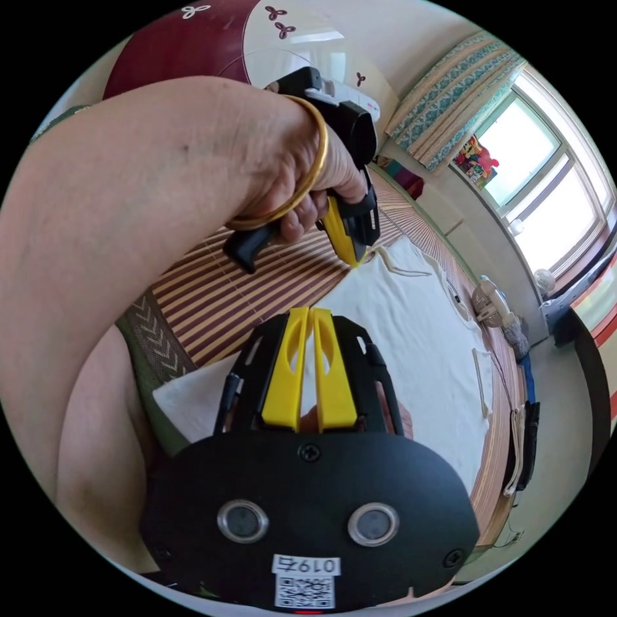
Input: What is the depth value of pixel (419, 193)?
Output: 1735 millimeters
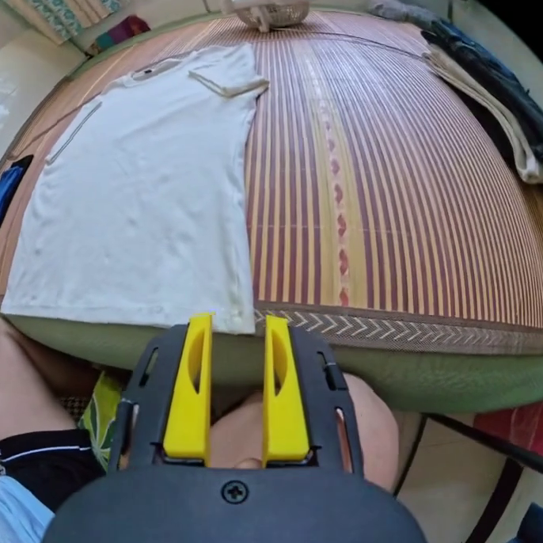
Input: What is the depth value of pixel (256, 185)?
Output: 361 millimeters
